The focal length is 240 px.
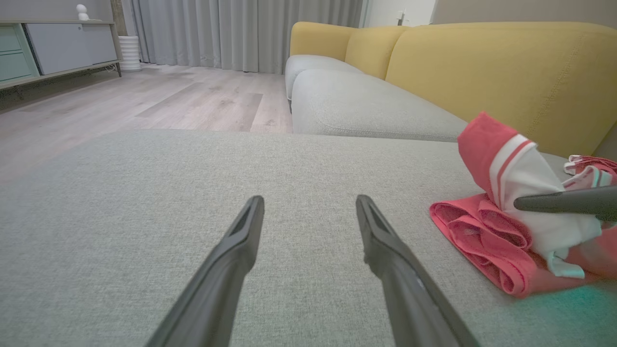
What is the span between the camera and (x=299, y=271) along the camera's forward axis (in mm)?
184

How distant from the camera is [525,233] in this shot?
190mm

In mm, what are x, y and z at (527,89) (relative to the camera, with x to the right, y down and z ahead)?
(620, -268, 638)

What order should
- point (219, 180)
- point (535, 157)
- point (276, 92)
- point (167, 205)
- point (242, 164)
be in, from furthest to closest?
point (276, 92) > point (242, 164) > point (219, 180) > point (167, 205) > point (535, 157)

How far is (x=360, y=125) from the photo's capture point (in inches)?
25.15

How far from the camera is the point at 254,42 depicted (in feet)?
10.375

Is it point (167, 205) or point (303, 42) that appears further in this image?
point (303, 42)

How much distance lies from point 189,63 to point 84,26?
1.516 metres

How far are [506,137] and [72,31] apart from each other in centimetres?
268.8

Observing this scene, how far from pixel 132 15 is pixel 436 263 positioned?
13.664 feet

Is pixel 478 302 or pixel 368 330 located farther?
pixel 478 302

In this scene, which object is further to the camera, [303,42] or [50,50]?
[303,42]

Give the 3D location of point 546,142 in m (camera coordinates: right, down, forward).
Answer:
(0.687, -0.121, 0.649)

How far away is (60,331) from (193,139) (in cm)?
29.9

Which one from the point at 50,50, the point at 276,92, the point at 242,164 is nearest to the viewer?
the point at 242,164

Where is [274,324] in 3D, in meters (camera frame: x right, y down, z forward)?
(-0.022, 0.091, 0.153)

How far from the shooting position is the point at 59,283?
0.512 ft

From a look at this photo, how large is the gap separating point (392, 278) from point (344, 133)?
1.902 feet

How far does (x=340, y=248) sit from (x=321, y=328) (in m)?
0.066

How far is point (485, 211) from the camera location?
0.208 metres

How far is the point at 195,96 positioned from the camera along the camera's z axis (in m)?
1.947

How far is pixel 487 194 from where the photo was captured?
0.767 feet

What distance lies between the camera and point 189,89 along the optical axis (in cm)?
211.8
